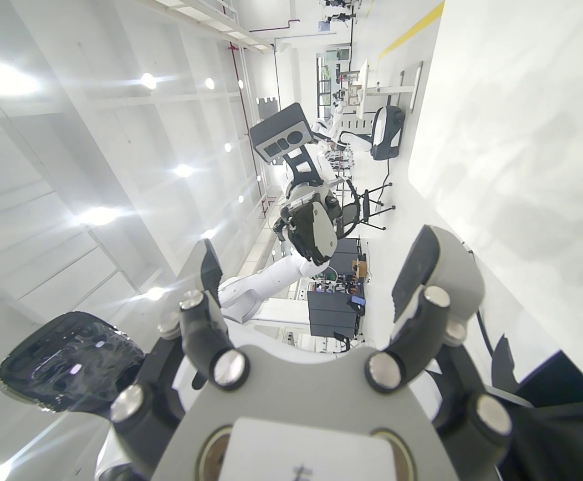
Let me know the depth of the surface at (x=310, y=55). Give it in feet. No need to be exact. 19 feet.
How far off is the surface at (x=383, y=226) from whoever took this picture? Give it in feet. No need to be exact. 12 feet.
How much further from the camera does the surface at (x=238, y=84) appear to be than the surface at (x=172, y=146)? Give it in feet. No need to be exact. 6 feet.
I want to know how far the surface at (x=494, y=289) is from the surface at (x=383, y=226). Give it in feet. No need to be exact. 8 feet.
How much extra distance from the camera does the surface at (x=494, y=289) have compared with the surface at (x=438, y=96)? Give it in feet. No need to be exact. 2 feet.
